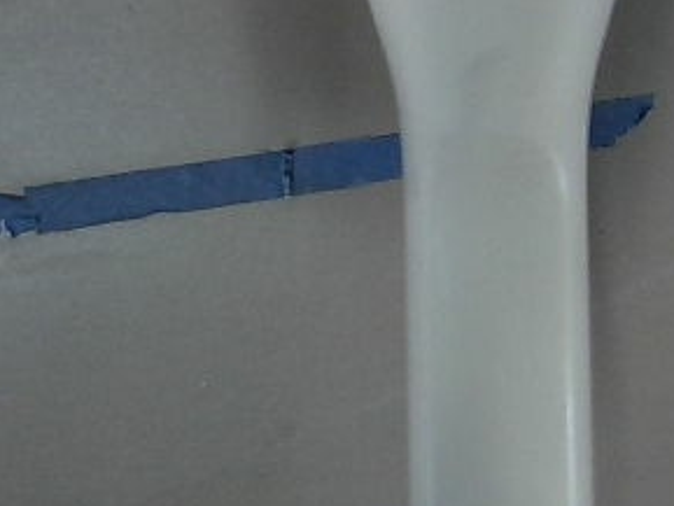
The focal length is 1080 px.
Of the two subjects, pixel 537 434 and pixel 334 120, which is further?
pixel 334 120

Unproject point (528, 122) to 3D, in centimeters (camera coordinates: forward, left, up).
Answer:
(13.6, -2.4, 1.7)

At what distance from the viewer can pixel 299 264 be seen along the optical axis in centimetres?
23.1

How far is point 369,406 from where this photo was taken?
0.807 feet

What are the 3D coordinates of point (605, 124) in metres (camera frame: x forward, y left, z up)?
(0.226, -0.057, 0.027)

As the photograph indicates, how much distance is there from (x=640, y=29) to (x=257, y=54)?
7.9 cm

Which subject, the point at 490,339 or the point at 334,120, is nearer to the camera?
the point at 490,339

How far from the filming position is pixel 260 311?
234mm

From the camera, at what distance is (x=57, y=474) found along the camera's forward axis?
0.800 ft

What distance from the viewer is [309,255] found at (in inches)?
9.07

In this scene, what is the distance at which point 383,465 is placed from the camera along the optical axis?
9.94 inches

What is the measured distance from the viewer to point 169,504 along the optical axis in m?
0.250

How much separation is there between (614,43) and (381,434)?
4.00 inches

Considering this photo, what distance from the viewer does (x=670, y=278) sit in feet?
0.794

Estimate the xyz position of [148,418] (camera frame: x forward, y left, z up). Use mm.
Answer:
(241, 41, -36)

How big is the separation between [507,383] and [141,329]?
11.4 cm

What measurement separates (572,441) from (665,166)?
0.109 metres

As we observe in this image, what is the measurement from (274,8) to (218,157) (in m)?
0.032

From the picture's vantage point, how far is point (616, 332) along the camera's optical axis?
0.246m

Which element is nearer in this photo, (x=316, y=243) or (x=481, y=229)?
(x=481, y=229)

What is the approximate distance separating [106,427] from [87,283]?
1.35 inches
